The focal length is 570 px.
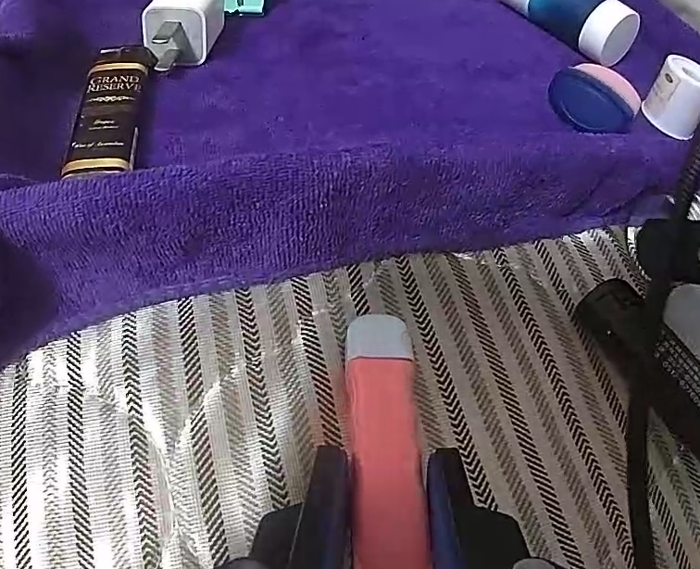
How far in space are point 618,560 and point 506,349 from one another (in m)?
0.065

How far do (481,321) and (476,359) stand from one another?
0.51 inches

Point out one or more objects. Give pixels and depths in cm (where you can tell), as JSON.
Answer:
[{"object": "purple towel", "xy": [345, 141]}, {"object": "striped bed", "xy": [23, 512], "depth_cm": 10.9}]

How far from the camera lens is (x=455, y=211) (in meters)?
0.155

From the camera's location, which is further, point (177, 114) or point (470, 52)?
point (470, 52)

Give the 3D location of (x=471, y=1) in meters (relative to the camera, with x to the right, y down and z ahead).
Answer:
(0.064, -0.156, 0.279)

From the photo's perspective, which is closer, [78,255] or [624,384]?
[78,255]

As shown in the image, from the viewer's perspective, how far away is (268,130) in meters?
0.189

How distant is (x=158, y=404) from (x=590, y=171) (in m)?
0.136

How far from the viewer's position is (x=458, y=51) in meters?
0.240

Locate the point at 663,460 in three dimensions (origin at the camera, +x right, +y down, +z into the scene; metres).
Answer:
(0.086, 0.048, 0.135)

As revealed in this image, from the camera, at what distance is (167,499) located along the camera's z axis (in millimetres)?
117

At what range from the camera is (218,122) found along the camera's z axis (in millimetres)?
189

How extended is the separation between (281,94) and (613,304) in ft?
0.447

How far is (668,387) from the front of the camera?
138mm

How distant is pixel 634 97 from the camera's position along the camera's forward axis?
213 mm

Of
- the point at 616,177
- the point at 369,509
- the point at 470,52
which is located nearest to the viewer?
the point at 369,509

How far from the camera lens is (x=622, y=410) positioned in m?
0.144
